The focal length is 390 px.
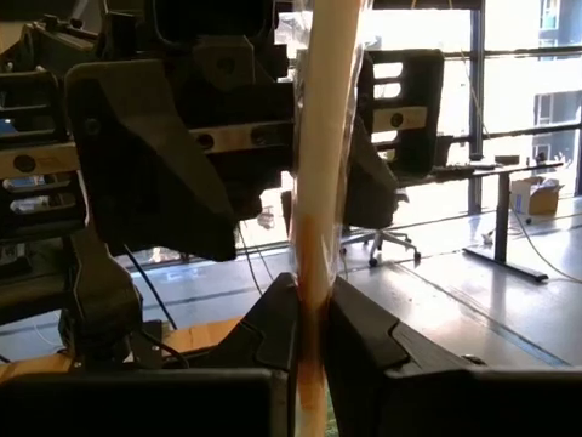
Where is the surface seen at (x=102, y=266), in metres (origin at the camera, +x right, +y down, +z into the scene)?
(-0.225, 0.057, 0.458)

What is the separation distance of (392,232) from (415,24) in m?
1.903

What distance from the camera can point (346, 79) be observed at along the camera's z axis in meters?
0.071

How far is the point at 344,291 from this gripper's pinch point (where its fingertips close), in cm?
2.0

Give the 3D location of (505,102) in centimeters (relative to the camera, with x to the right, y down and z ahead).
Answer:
(214.1, -116.2, 400.6)

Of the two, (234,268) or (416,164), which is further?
(234,268)

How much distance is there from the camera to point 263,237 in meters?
3.539

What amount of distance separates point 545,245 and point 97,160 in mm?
3833

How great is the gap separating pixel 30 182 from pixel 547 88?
5.031 meters

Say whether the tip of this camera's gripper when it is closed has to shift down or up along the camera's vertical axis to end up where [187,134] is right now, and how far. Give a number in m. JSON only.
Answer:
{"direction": "up", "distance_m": 0.042}

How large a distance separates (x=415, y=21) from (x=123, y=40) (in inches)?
158.94

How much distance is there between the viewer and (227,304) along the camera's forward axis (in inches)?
105.23

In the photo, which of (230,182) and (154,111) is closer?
(154,111)

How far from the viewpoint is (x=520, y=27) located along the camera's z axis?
12.902ft

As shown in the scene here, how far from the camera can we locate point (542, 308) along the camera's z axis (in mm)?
2368

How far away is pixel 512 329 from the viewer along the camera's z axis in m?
2.178

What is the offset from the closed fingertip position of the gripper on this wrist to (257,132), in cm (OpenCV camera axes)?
(-1.9, -5.1, 4.2)

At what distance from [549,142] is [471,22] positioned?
5.137 ft

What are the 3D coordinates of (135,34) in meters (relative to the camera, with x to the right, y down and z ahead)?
(-0.062, -0.073, 0.152)

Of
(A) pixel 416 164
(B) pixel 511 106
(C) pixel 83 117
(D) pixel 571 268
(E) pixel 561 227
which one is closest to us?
(C) pixel 83 117

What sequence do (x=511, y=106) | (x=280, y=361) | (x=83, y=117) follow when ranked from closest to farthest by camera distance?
(x=280, y=361), (x=83, y=117), (x=511, y=106)

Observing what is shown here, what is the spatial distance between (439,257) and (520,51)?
2356 mm

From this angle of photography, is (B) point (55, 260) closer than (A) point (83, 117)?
No

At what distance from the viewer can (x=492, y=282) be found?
9.051 ft

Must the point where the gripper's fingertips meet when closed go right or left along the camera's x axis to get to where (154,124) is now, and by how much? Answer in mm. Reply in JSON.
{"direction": "left", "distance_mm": 46}

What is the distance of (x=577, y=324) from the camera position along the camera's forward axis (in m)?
2.170

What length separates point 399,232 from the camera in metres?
3.656
